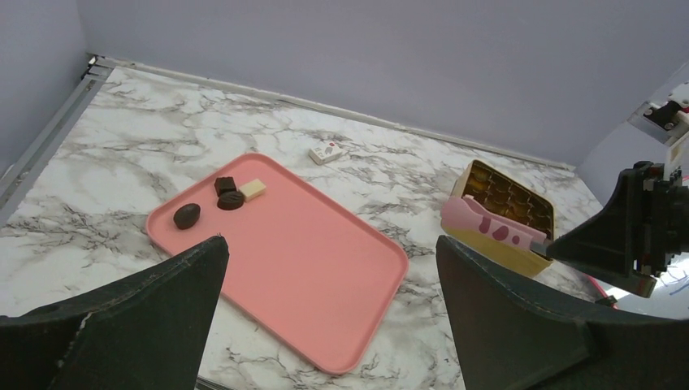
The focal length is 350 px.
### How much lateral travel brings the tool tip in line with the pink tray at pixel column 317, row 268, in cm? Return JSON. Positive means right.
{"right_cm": -3.2}

